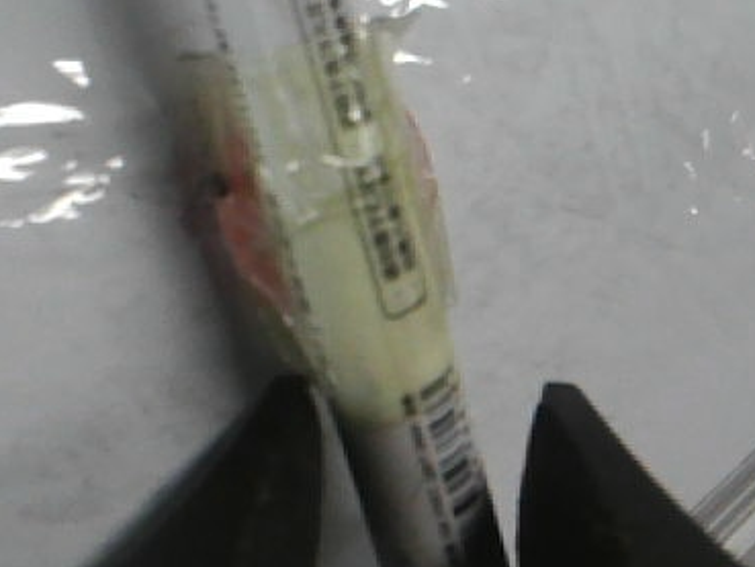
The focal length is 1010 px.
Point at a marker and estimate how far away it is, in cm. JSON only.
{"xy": [328, 209], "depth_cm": 10.3}
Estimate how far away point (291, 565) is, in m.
0.076
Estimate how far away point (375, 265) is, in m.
0.105
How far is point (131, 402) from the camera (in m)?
0.117
